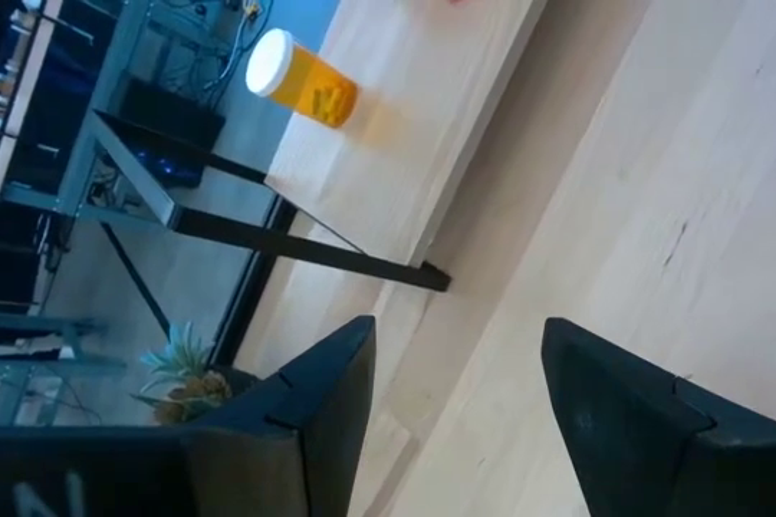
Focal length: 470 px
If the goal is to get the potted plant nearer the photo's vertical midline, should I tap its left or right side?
left
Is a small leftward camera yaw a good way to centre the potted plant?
yes
